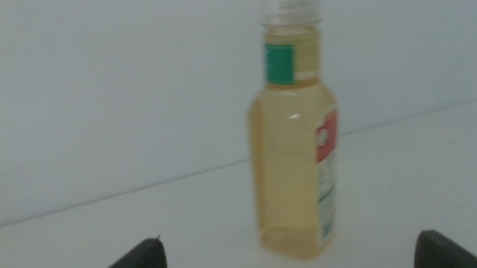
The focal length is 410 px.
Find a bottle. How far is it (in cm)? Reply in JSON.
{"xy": [294, 161], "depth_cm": 28.8}
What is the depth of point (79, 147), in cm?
41.5
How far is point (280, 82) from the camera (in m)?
0.273
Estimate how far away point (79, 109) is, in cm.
39.8
